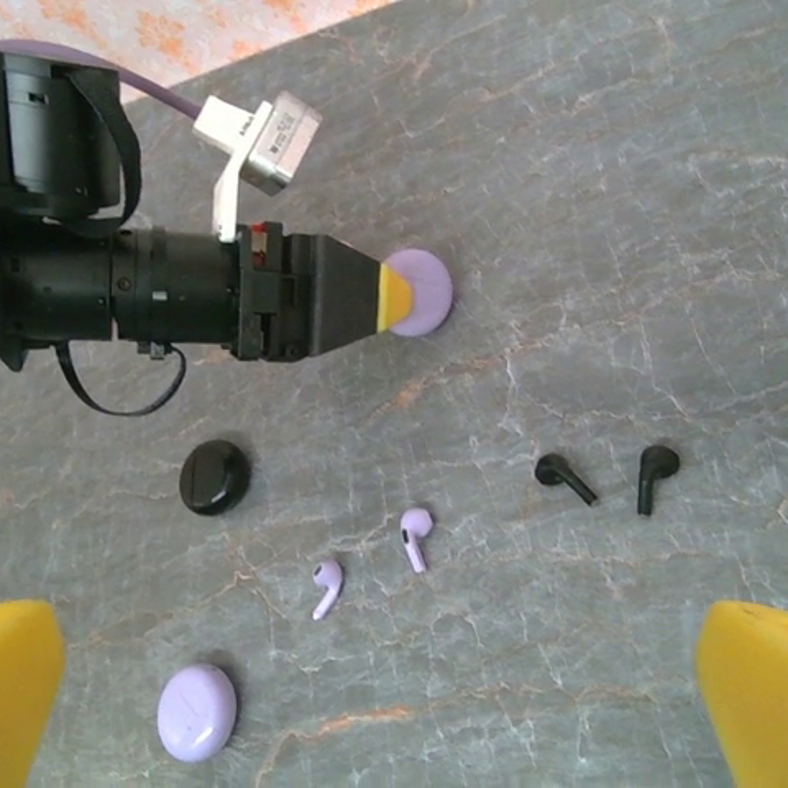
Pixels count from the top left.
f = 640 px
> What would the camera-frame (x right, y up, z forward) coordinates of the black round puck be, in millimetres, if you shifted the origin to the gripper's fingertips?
(-101, -20, 307)
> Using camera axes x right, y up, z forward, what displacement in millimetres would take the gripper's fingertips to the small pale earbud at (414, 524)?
(20, -35, 239)
